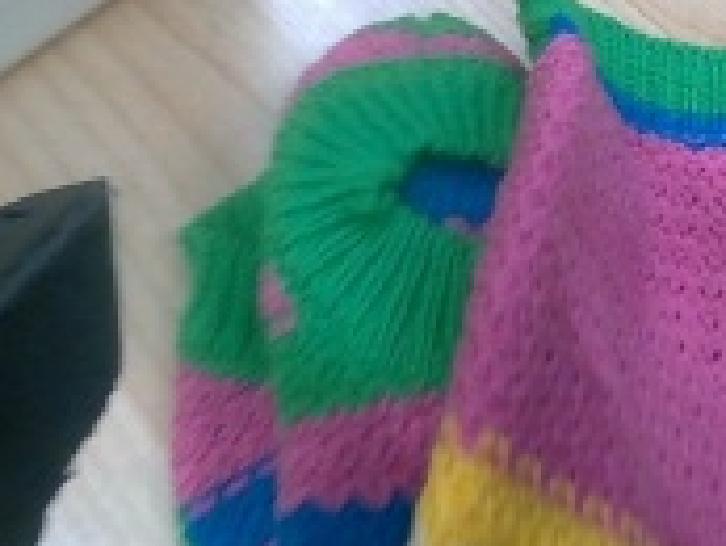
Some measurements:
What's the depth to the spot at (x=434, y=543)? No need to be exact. The depth is 11 cm.
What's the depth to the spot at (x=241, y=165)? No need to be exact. The depth is 19 cm.
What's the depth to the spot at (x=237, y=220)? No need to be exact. The depth is 17 cm.
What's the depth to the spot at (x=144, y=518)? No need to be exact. The depth is 17 cm.
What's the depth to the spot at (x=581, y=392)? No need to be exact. The depth is 12 cm.
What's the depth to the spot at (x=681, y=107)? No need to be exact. The depth is 18 cm.
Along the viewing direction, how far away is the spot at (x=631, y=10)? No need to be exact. The depth is 20 cm.
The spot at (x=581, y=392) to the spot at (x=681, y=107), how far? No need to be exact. Looks like 8 cm.
